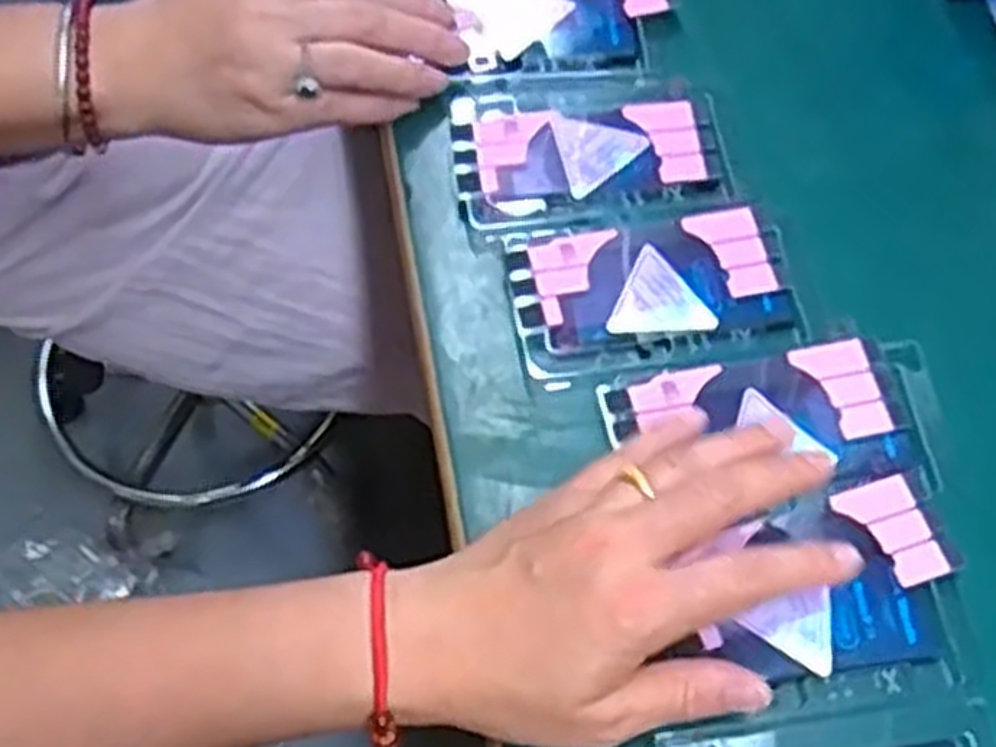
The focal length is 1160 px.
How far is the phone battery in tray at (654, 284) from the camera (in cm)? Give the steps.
Edge pixels: (512, 319), (782, 251)
Actual size ~ 11.6 cm
Size in the image = sqrt((782 - 512)**2 + (319 - 251)**2) = 278 px
Depth = focal length * actual size / size in the image = 1160 * 11.6 / 278 = 48.4 cm
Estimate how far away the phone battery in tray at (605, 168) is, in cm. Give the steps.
Edge pixels: (452, 170), (716, 129)
Actual size ~ 11.8 cm
Size in the image = sqrt((716 - 452)**2 + (170 - 129)**2) = 267 px
Depth = focal length * actual size / size in the image = 1160 * 11.8 / 267 = 51.3 cm
